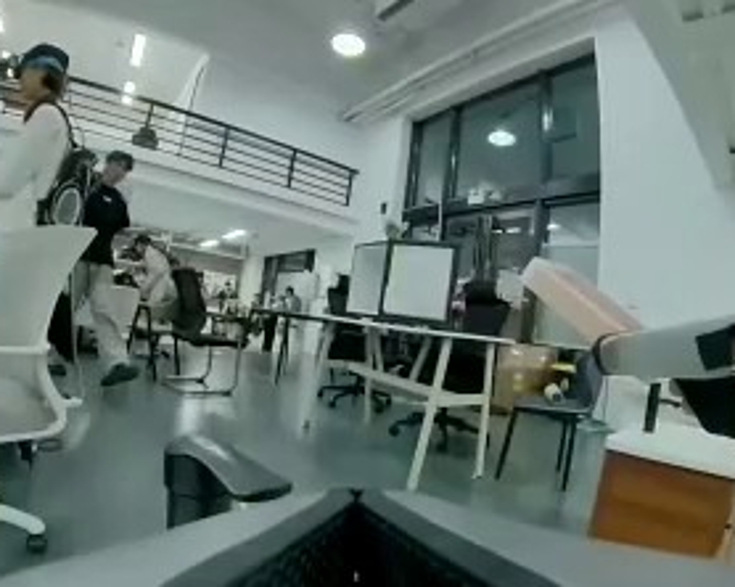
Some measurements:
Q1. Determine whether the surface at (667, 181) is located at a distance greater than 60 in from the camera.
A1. Yes.

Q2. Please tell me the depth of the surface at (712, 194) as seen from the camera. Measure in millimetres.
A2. 2976 mm.

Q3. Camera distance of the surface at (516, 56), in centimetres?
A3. 467.4 cm.

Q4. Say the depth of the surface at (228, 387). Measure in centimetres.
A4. 310.1 cm.

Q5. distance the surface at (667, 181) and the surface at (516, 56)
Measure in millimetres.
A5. 2602 mm.

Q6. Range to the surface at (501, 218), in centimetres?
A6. 514.6 cm.

